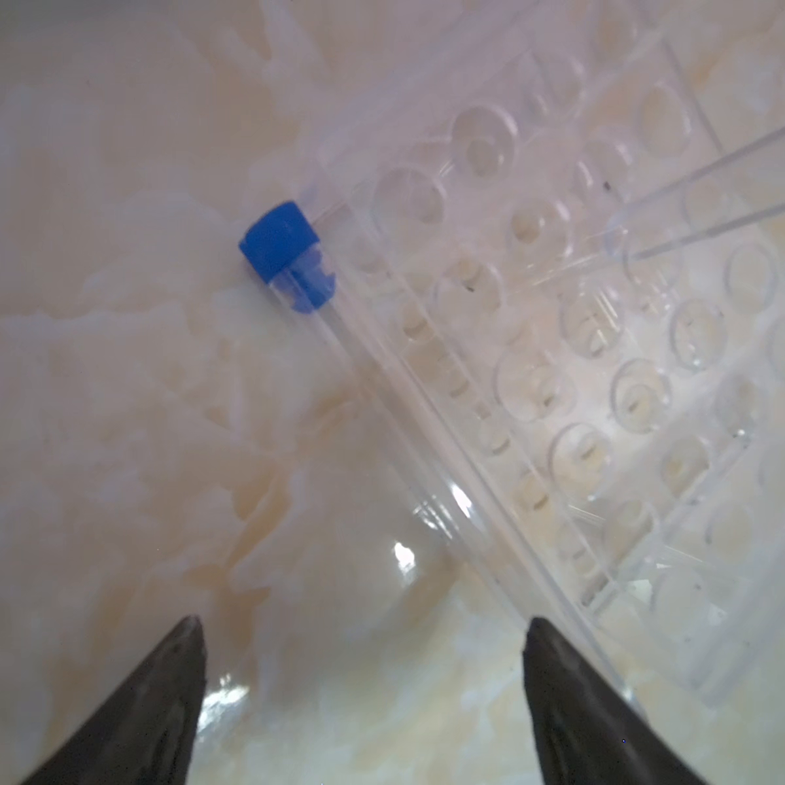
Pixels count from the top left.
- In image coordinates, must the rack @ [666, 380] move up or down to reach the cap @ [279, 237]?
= up
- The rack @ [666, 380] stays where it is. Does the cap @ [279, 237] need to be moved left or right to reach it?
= right
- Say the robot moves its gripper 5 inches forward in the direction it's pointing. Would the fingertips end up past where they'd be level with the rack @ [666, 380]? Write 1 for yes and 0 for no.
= 1
